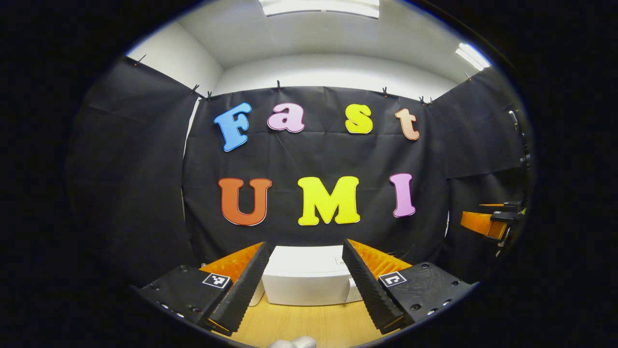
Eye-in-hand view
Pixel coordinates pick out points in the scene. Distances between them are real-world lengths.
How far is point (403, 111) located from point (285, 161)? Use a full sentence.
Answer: Measured point to point, point (403, 111) and point (285, 161) are 36.8 inches apart.
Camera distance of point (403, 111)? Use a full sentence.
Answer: Point (403, 111) lies at roughly 34.5 inches from the camera.
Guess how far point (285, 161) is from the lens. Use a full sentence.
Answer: Looking through the camera, point (285, 161) is about 32.2 inches away.
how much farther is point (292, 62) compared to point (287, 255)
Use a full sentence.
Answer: Relative to point (287, 255), point (292, 62) is further back by 23.9 inches.
